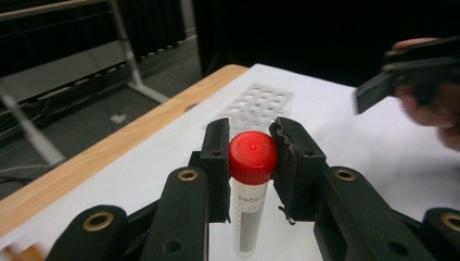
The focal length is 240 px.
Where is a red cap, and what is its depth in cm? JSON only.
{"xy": [251, 149], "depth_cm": 9.2}
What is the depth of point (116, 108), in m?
1.67
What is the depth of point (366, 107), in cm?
22.7
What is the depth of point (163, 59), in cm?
232.6
